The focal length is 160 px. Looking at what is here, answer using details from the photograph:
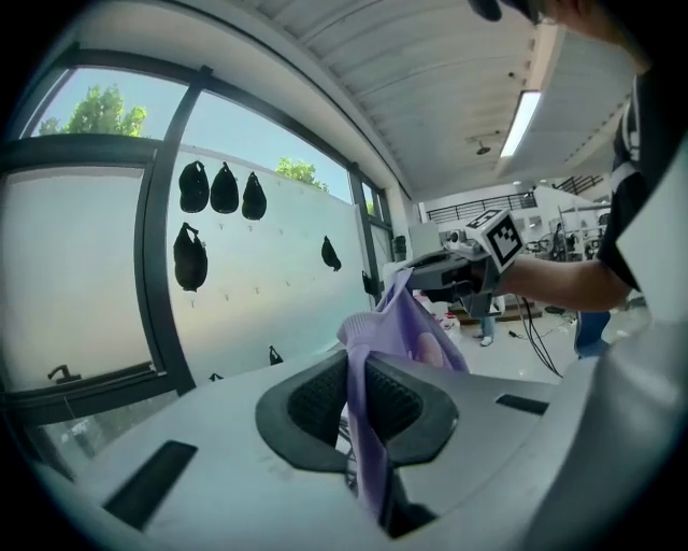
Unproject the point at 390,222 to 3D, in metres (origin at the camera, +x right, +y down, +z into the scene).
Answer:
(0.670, -0.832, 2.525)

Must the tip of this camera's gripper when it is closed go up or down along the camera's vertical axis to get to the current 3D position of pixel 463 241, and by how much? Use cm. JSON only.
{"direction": "up", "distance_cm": 10.3}

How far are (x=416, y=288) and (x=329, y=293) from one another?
3.342 ft

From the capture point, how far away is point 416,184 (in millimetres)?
3034

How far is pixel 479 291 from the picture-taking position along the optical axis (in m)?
0.195

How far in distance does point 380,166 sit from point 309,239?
5.036 feet

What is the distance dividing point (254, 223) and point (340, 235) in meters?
0.787

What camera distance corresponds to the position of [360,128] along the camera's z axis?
129.1 centimetres

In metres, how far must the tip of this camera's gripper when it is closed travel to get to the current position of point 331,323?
1.123

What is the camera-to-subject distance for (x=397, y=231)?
8.172ft

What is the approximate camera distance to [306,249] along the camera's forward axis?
106.2 centimetres

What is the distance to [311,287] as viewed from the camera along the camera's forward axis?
41.50 inches

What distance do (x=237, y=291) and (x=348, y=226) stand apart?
3.882 ft

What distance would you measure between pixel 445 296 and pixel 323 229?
110.9 cm

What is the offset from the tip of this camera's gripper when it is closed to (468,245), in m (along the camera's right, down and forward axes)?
(0.168, -0.094, 0.097)

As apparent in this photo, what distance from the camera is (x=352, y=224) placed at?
1637 mm

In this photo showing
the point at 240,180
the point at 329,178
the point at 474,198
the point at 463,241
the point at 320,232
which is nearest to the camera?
the point at 463,241

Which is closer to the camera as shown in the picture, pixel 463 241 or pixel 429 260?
pixel 463 241

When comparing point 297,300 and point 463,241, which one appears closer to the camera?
point 463,241

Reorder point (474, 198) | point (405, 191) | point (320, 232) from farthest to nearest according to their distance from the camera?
point (474, 198), point (405, 191), point (320, 232)

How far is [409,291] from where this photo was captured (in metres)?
0.224

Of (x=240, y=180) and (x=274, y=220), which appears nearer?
(x=240, y=180)

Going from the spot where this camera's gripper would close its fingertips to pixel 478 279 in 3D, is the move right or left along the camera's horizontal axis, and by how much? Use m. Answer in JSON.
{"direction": "right", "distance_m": 0.177}

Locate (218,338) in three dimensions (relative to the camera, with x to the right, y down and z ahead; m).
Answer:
(-0.553, 0.276, 0.548)

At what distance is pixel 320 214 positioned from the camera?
1.224 metres

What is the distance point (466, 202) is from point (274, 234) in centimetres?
810.5

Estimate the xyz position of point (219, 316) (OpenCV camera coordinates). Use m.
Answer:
(-0.552, 0.186, 0.569)
